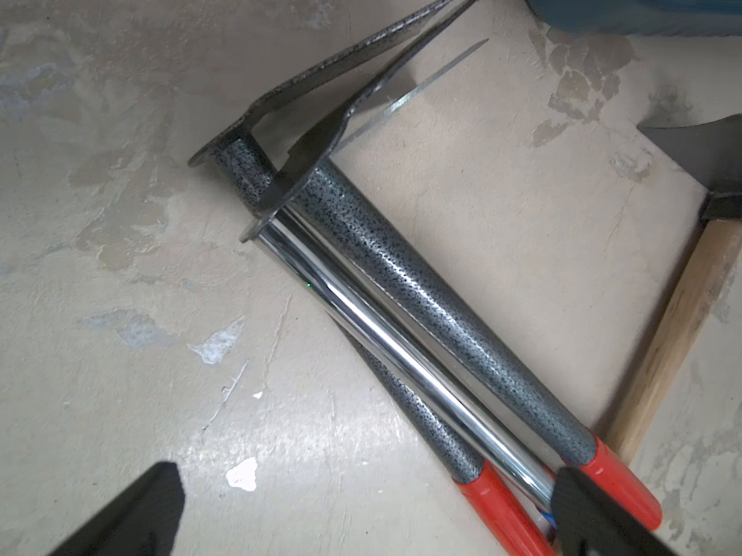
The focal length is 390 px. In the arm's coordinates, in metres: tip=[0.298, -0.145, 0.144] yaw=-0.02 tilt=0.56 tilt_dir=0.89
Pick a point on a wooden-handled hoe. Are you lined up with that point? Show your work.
Wooden-handled hoe: pixel (677, 335)
Spot straight below the gripper: (289, 355)
Gap right in the picture ~ 0.283 m
Gap up in the picture ~ -0.007 m, after correcting for the viewing angle (in raw pixels, the point is above the landing spot)
Picture right, in the arm's axes = (cos(yaw), sin(yaw)) = (cos(-0.02), sin(-0.02)) = (1.000, -0.020)
Picture up, in the arm's axes = (-sin(yaw), cos(yaw)) = (0.020, 1.000)
Move = gap right * picture right + gap up * picture up = 0.283 * (1.000, -0.020) + (-0.007) * (0.020, 1.000) = (0.283, -0.013) m
New position = tip + move = (0.298, -0.145) + (0.283, -0.013) = (0.581, -0.158) m
Distance to move = sqrt(0.283**2 + (-0.013)**2) = 0.283 m
Lined up (within 0.02 m)? 0.283 >= 0.02, so no
